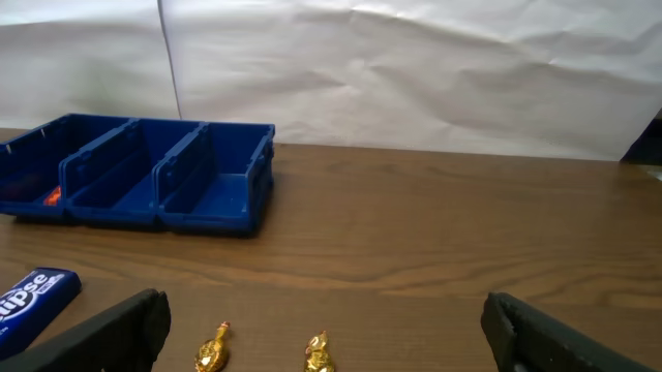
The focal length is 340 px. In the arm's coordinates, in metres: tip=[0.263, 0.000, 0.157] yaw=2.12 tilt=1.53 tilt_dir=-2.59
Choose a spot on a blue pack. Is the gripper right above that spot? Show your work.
Blue pack: pixel (35, 300)
Where the gripper would land: below the image
Error right in the image ≈ -0.229 m
Error up in the image ≈ 0.109 m
Image right, in the arm's axes = (cos(yaw), sin(yaw)) = (cos(2.12), sin(2.12)) = (-0.522, 0.853)
Image up, in the arm's axes = (-sin(yaw), cos(yaw)) = (-0.853, -0.522)
Move = error right × image right + error up × image up = -0.229 × (-0.522, 0.853) + 0.109 × (-0.853, -0.522) = (0.027, -0.252) m
Goal = tip + move = (0.263, 0.000) + (0.027, -0.252) = (0.290, -0.252) m
Distance to move = √(0.027² + (-0.252)²) = 0.253 m
Lined up (within 0.02 m)? 0.253 ≥ 0.02, so no
